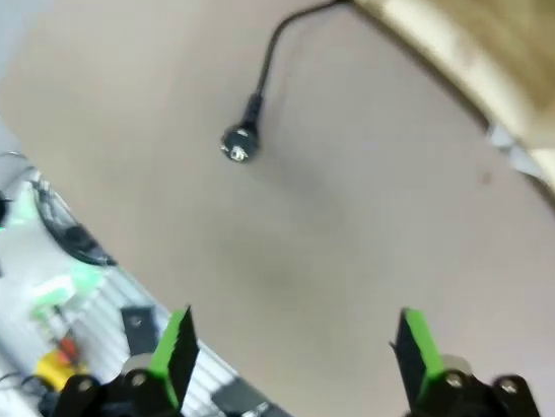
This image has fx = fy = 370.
Question: How much distance lies between the surface at [317, 394] and the surface at [449, 402], point to point in mm?
Answer: Around 363 millimetres, point to point.

Question: How much distance lies between the surface at [389, 233] and the surface at [245, 242], point to point in mm?
Answer: Around 154 millimetres, point to point.

Question: How much distance lies between the surface at [377, 207] and the surface at [540, 334], point to point in mm?
Answer: Around 273 millimetres, point to point.

Question: Which lies at a shorter distance from the camera: the surface at [377, 207] or the surface at [449, 402]?
Answer: The surface at [449, 402] is nearer the lens.

Question: What's the depth to the surface at [317, 394] in mm?
Answer: It's about 396 millimetres away.

